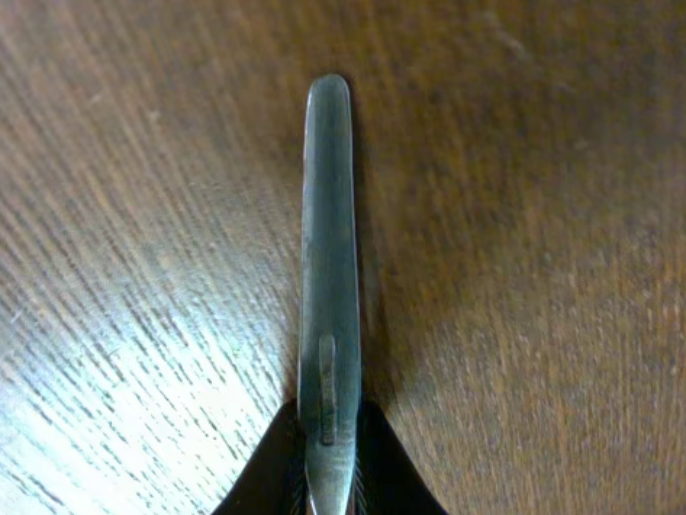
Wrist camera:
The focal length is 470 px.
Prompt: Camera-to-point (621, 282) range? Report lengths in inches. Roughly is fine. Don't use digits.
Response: three inches

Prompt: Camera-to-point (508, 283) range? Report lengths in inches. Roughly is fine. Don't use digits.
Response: three inches

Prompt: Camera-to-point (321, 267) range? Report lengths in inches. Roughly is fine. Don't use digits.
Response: three inches

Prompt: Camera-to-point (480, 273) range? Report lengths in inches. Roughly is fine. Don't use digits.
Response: three inches

